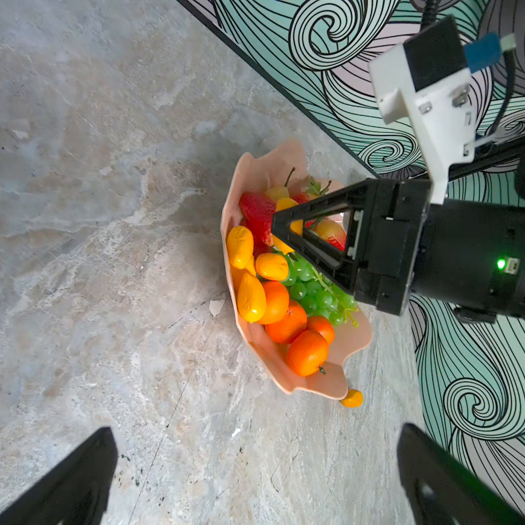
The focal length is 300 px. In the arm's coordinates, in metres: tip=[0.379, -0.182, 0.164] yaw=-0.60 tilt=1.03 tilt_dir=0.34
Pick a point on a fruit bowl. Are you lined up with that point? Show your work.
Fruit bowl: at (260, 173)
Where the gripper would land, going straight down: (94, 403)
Offset right in the picture ≈ 0.111 m
Offset up in the picture ≈ 0.196 m
Picture right, in the arm's axes = (cos(yaw), sin(yaw)) = (cos(-0.60), sin(-0.60)) = (0.825, -0.565)
Picture up, in the arm's axes = (-sin(yaw), cos(yaw)) = (0.565, 0.825)
Move = offset right · picture right + offset up · picture up = 0.111 · (0.825, -0.565) + 0.196 · (0.565, 0.825) = (0.202, 0.099) m
Goal = tip + move = (0.379, -0.182) + (0.202, 0.099) = (0.581, -0.083) m
Distance to move = √(0.202² + 0.099²) = 0.225 m
Lined up (within 0.02 m)? 0.225 ≥ 0.02, so no
